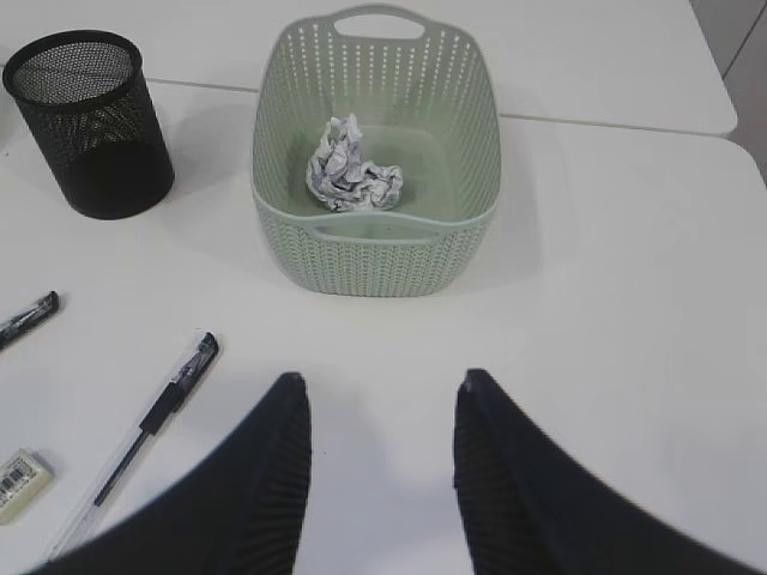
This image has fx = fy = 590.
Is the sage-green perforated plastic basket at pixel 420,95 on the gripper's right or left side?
right
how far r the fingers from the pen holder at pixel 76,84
around 403 mm
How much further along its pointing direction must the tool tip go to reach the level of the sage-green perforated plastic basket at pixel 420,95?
around 401 mm
